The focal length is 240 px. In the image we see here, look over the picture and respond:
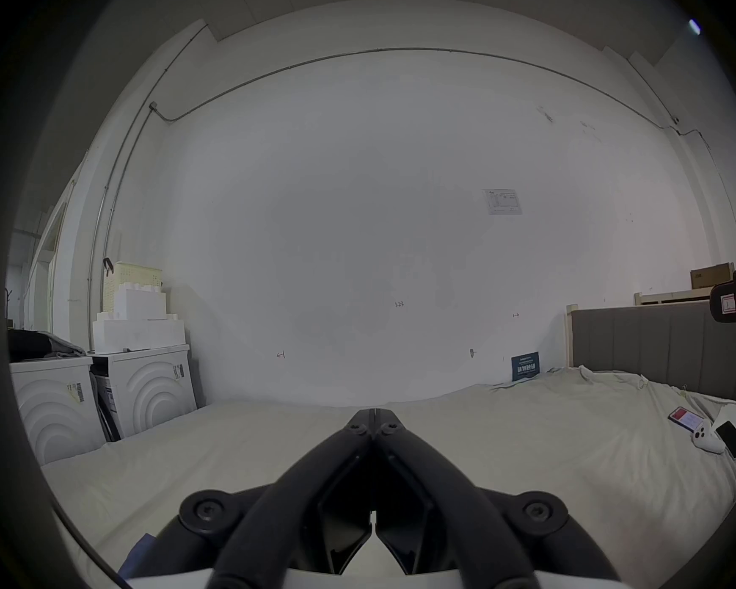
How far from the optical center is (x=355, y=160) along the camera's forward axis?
49.53 inches

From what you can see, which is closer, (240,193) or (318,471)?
(318,471)

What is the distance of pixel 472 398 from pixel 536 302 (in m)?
0.642

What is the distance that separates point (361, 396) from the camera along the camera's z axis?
3.680 feet

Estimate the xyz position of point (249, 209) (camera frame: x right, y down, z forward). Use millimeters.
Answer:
(-722, -523, 1300)

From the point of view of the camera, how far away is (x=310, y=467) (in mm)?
62

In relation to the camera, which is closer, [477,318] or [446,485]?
[446,485]

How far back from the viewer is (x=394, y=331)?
114.2cm

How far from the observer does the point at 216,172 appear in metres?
1.373

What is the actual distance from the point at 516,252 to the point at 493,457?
3.434 feet

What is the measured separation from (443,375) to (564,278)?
90.8 centimetres

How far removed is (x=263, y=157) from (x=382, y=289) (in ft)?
3.866

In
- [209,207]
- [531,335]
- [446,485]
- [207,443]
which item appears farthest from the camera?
[209,207]

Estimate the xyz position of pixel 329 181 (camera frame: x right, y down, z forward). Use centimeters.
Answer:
(-21.7, -64.0, 126.0)

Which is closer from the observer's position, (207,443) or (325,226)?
(207,443)

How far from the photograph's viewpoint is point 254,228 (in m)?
1.283

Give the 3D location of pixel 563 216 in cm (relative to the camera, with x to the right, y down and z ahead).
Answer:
(119.7, -49.9, 110.7)

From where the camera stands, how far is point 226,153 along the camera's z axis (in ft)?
4.530

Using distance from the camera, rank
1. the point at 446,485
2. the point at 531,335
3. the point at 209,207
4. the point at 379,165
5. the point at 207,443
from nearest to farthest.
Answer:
the point at 446,485
the point at 207,443
the point at 531,335
the point at 379,165
the point at 209,207

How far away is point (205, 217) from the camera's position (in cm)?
134.0

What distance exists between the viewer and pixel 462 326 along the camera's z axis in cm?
111.3

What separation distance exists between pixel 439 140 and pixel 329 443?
157.7cm

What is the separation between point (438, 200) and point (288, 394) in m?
1.313
